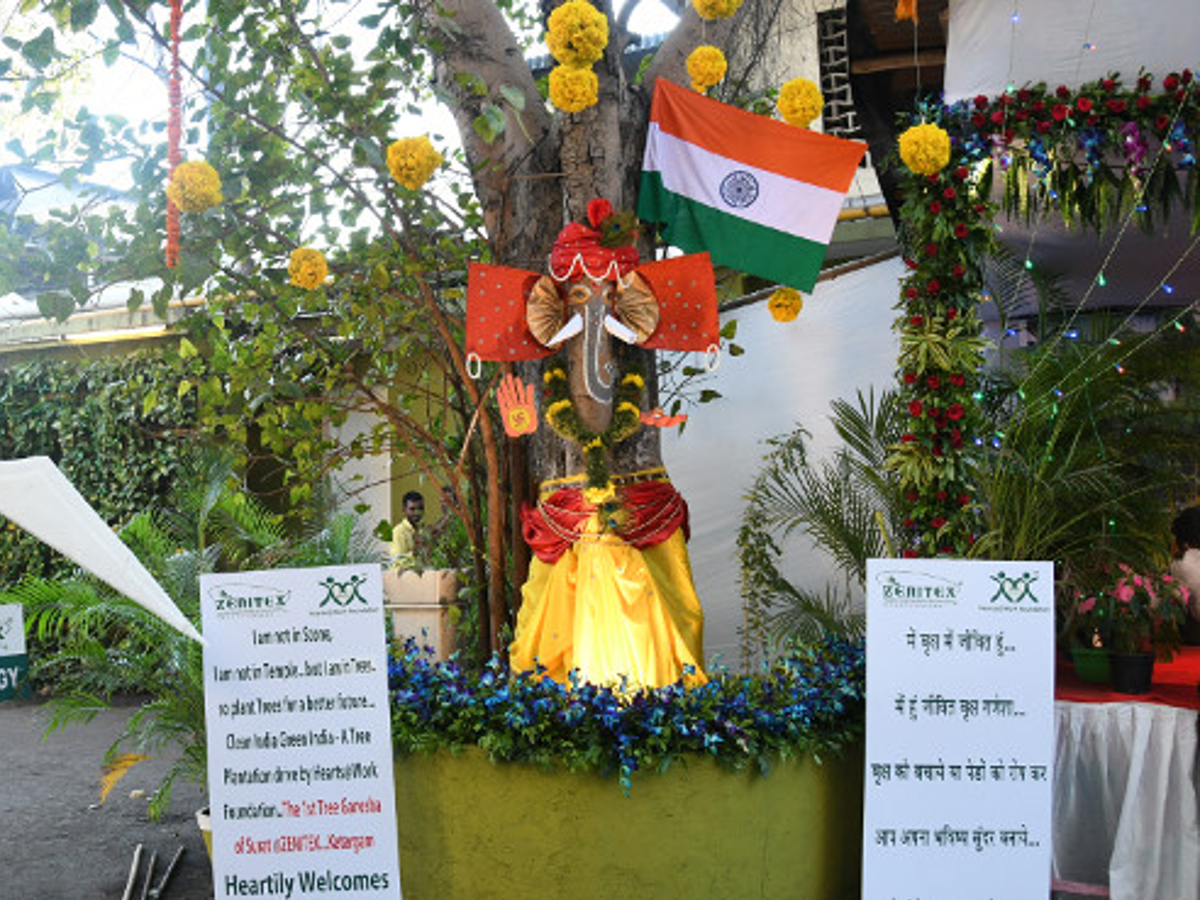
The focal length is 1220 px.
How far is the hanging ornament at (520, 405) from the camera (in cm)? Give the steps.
Edges: (511, 373), (518, 437)
Physical size ≈ 26.9 cm
Size in the image = √((518 - 511)² + (437 - 373)²) = 64 px
Depth = focal length × physical size / size in the image = 1220 × 26.9 / 64 = 512.8 cm
